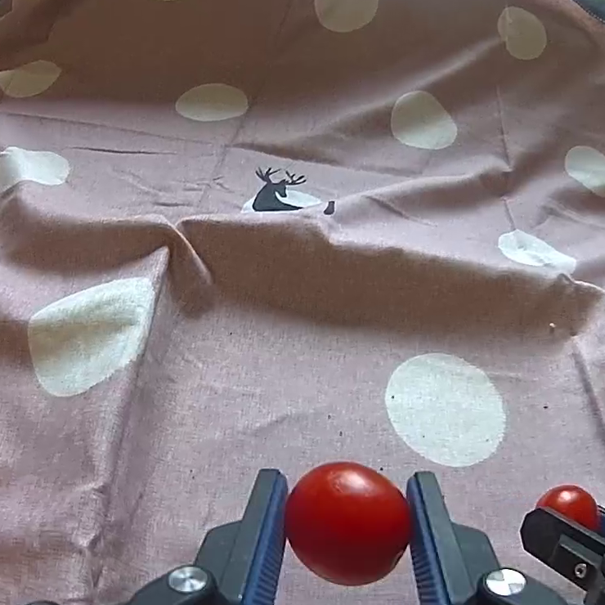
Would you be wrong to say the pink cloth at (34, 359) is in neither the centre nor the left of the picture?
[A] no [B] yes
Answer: B
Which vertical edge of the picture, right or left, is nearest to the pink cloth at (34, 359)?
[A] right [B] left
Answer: B
